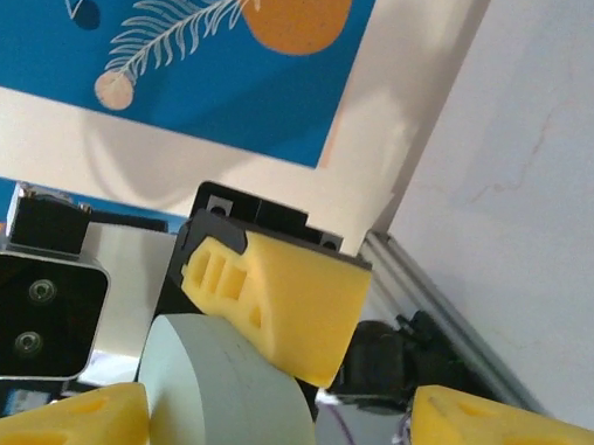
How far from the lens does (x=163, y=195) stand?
0.682 metres

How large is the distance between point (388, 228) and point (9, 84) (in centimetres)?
59.3

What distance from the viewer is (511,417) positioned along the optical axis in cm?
7.5

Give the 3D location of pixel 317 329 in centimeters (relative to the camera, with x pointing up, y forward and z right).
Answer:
(-2.5, 10.6, 0.5)

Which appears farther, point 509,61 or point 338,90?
point 338,90

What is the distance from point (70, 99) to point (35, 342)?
0.534 metres

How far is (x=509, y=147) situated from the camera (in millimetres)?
520

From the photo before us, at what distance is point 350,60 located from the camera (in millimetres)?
661

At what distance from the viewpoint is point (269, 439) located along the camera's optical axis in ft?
0.276

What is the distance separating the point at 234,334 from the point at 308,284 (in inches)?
0.82

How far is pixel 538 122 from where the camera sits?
0.488 meters

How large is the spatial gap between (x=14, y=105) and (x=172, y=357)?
0.631 m

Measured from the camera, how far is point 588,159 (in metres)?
0.423

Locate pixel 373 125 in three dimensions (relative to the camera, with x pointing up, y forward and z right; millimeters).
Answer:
(146, 709, 115)

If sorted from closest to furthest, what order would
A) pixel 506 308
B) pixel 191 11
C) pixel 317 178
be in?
pixel 506 308
pixel 191 11
pixel 317 178

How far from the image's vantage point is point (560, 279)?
0.420 m

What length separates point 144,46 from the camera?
0.596m

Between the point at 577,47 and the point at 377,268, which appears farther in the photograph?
the point at 377,268

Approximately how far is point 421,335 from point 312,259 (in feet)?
1.597

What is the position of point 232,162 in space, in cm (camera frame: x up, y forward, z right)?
(8.8, 68.4, -9.7)

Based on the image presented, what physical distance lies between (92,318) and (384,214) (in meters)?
0.651

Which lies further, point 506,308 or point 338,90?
point 338,90

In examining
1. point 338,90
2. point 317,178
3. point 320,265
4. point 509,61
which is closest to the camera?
point 320,265
